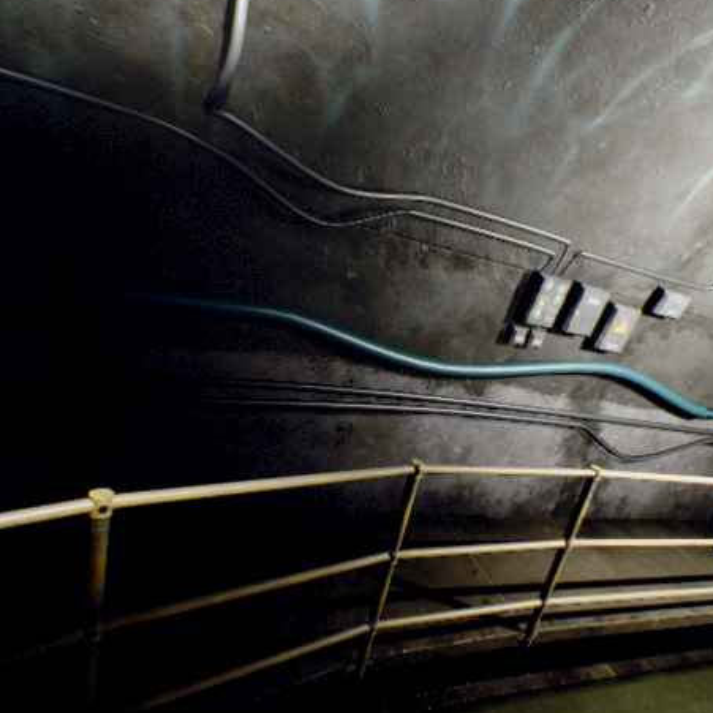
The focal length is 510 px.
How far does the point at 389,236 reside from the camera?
336cm

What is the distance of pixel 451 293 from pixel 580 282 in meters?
1.12

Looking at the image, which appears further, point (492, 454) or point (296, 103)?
point (492, 454)

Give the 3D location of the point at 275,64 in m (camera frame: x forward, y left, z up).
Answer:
(2.51, 0.35, 1.32)

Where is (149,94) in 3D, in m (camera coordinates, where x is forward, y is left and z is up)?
(2.44, 0.89, 1.13)

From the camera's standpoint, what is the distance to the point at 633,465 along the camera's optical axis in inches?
194

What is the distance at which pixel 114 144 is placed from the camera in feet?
8.22

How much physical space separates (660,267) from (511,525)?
8.45ft

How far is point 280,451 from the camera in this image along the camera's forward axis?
143 inches

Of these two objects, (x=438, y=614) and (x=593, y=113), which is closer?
(x=438, y=614)

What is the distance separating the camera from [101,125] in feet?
8.02

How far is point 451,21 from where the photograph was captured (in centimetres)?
254

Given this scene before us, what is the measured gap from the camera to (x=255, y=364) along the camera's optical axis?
10.9 feet

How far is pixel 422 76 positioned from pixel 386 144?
386mm

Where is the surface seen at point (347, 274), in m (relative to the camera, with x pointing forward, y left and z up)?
(3.38, 0.05, 0.52)

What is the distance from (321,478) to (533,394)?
278 centimetres

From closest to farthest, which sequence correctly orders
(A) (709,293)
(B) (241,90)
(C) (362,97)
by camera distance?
(B) (241,90) < (C) (362,97) < (A) (709,293)

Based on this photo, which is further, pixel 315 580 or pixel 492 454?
pixel 492 454

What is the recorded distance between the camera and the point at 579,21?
8.36 feet

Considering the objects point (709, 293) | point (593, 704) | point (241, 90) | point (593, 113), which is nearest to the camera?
point (241, 90)

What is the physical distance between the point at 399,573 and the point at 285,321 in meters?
1.94

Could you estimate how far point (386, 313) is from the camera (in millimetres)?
3603

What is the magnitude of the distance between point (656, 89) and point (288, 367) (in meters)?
2.73
